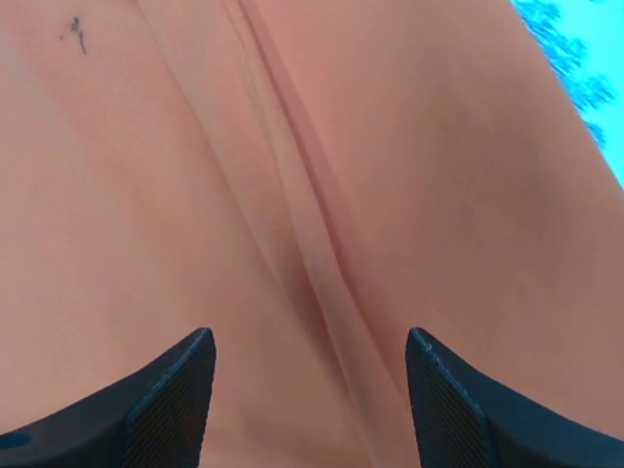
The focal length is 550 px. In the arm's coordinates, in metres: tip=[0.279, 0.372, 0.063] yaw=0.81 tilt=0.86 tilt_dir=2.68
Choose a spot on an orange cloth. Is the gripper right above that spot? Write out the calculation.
Orange cloth: pixel (302, 142)
Where the gripper would land: (352, 316)
Offset right in the picture ≈ -0.018 m
Offset up in the picture ≈ 0.059 m
Picture right, in the arm's axes = (cos(yaw), sin(yaw)) = (cos(0.81), sin(0.81)) = (0.689, 0.724)
Picture up, in the arm's axes = (-sin(yaw), cos(yaw)) = (-0.724, 0.689)
Move = offset right × picture right + offset up × picture up = -0.018 × (0.689, 0.724) + 0.059 × (-0.724, 0.689) = (-0.055, 0.028) m
Target = tip + move = (0.279, 0.372) + (-0.055, 0.028) = (0.224, 0.400) m
Distance to move = √((-0.055)² + 0.028²) = 0.062 m
Lined up (within 0.02 m)? 0.062 ≥ 0.02, so no
